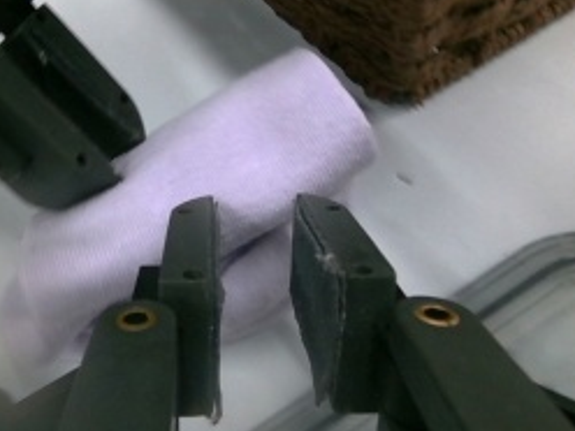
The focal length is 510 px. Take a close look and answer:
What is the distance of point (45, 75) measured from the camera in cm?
11.0

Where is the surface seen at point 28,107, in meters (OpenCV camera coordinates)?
(-0.054, -0.023, 0.098)

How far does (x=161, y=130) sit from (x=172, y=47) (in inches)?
3.44

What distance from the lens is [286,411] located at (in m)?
0.12

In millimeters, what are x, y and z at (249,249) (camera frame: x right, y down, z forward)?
(-8, 7, 101)

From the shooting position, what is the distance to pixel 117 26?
191mm

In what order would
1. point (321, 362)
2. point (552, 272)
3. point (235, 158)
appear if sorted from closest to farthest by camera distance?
point (321, 362) → point (235, 158) → point (552, 272)

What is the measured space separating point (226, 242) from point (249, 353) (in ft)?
0.14

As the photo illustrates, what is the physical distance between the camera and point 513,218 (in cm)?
14.3

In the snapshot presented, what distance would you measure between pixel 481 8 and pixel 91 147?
11.1cm

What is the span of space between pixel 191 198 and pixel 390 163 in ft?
0.25

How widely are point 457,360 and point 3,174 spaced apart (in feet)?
0.32

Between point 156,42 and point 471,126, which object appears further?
point 156,42

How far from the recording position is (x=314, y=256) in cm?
7.9

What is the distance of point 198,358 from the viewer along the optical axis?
0.217 feet

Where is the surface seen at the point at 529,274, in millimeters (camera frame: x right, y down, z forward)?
(58, 14, 133)

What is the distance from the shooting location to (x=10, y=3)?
10.7cm

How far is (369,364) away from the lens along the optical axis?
2.78 inches

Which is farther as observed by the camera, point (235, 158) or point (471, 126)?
point (471, 126)

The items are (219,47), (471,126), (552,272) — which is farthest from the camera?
(219,47)

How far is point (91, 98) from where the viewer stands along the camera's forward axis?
11.4 cm

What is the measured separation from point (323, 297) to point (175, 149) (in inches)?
1.78

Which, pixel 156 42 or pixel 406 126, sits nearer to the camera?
pixel 406 126
